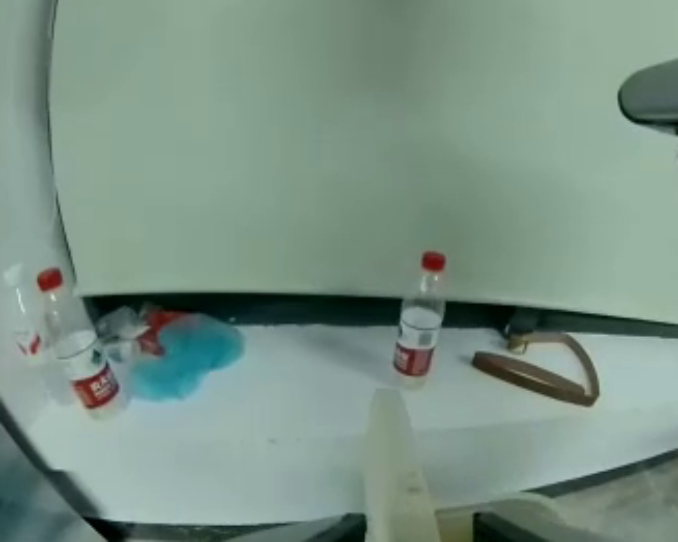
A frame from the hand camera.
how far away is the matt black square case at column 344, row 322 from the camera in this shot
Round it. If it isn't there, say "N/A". N/A
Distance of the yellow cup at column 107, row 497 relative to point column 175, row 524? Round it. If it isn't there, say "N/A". N/A
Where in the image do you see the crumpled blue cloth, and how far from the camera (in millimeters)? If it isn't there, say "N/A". column 183, row 354, 518 mm
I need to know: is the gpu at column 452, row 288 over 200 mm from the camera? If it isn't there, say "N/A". N/A
